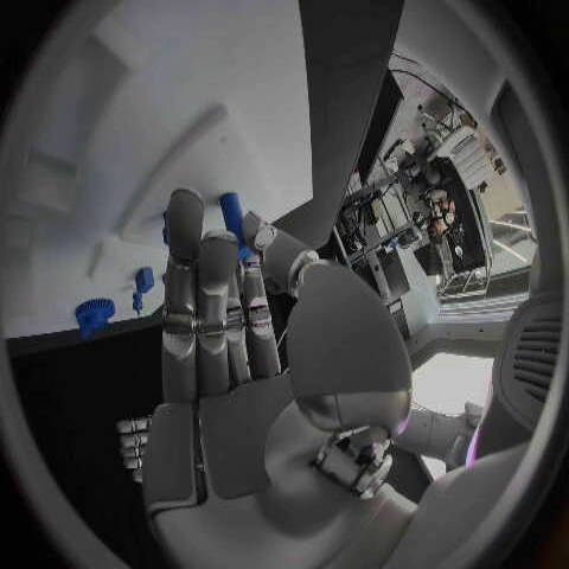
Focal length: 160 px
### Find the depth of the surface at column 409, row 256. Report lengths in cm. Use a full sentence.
In this image, the depth of the surface at column 409, row 256 is roughly 268.8 centimeters.

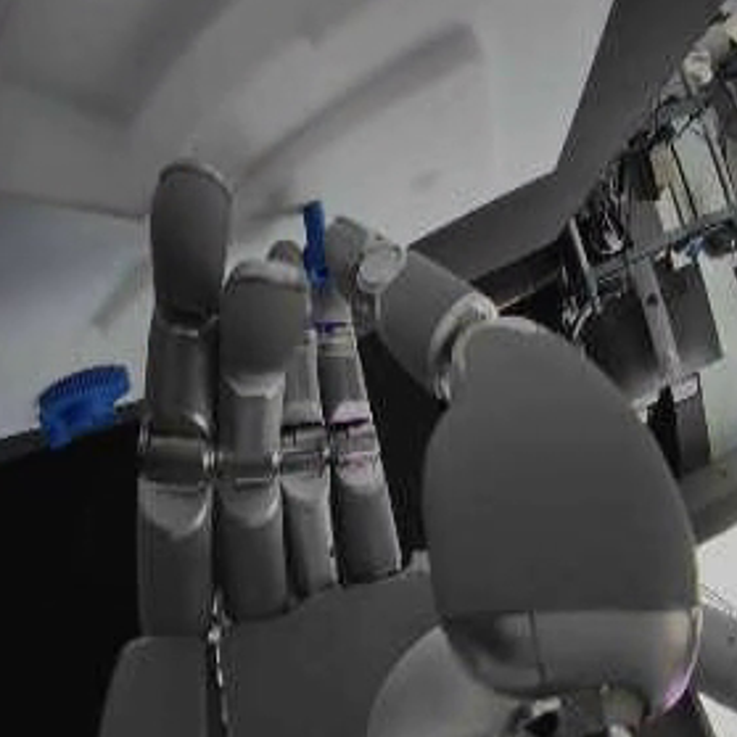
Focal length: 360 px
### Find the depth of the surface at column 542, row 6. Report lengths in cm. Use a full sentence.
In this image, the depth of the surface at column 542, row 6 is roughly 7.9 centimeters.

